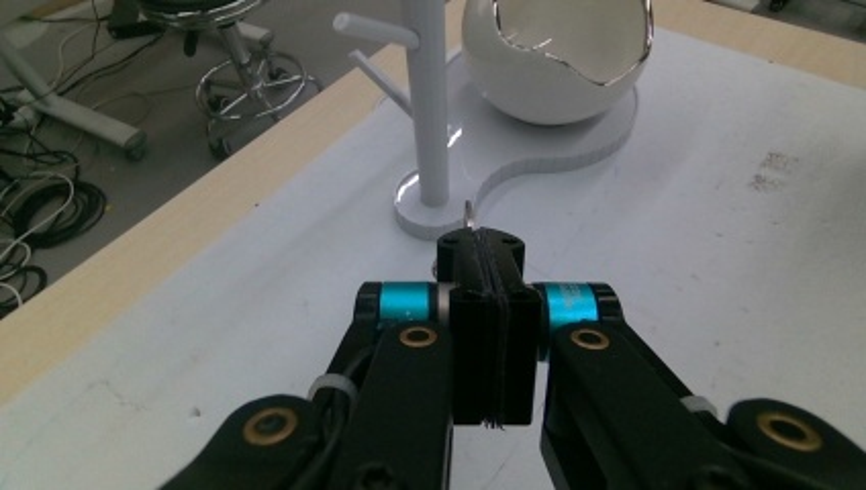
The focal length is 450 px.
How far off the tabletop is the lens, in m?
0.250
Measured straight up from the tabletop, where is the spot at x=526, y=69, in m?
0.077
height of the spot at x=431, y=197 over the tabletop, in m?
0.021
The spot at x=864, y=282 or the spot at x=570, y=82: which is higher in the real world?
spot at x=570, y=82
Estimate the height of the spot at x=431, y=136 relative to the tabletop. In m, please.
0.072
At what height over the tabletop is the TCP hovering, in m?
0.152
